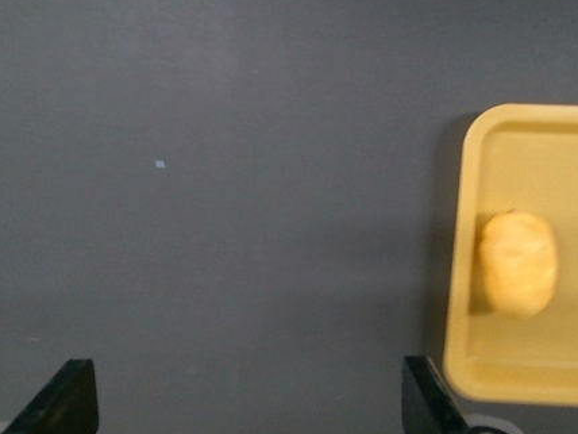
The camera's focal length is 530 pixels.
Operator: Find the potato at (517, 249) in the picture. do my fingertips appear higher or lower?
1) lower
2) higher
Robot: 1) lower
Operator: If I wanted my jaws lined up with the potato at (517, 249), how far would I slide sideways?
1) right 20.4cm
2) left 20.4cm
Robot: 1) right 20.4cm
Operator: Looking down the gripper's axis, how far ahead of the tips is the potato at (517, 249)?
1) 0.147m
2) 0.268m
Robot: 2) 0.268m
